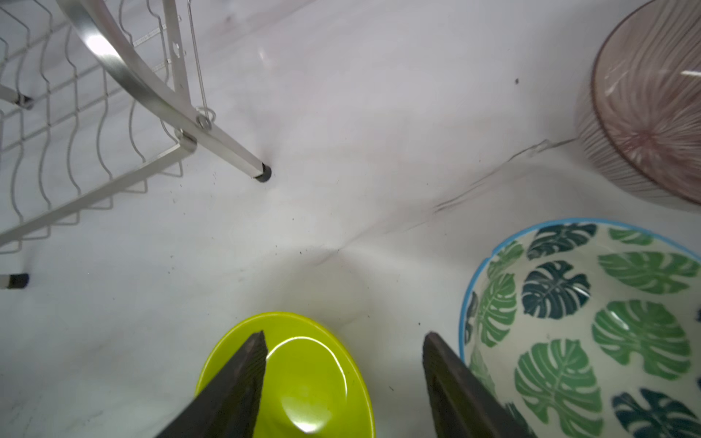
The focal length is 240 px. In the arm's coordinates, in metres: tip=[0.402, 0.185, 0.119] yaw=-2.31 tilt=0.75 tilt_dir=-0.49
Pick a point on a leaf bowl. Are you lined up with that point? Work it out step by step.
Leaf bowl: at (588, 322)
Where the gripper would land if it went straight down: (368, 312)
Error right in the picture ~ 0.135 m
Error up in the picture ~ -0.001 m
Picture right, in the arm's axes = (cos(yaw), sin(yaw)) = (cos(-2.31), sin(-2.31)) = (-0.674, -0.739)
Picture up, in the arm's axes = (-sin(yaw), cos(yaw)) = (0.739, -0.674)
Move = error right * picture right + error up * picture up = 0.135 * (-0.674, -0.739) + (-0.001) * (0.739, -0.674) = (-0.092, -0.099) m
Target = tip + move = (0.402, 0.185) + (-0.092, -0.099) = (0.310, 0.086) m
Distance to move = sqrt((-0.092)**2 + (-0.099)**2) = 0.135 m
Lined up (within 0.02 m)? 0.135 >= 0.02, so no
